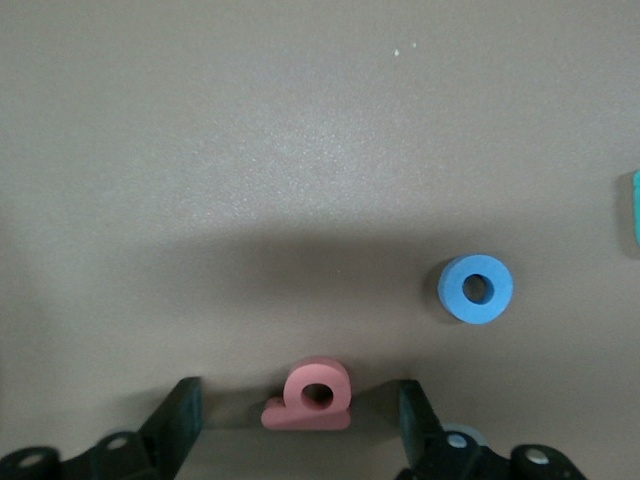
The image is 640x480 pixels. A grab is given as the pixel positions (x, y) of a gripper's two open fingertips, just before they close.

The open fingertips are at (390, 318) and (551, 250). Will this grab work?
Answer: Yes

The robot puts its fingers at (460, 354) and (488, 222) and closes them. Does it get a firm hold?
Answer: Yes

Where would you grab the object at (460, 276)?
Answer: [[445, 344], [499, 229]]

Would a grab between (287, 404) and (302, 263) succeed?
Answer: No

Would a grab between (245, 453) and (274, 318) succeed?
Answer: No

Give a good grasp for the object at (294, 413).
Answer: [[306, 329], [306, 451]]

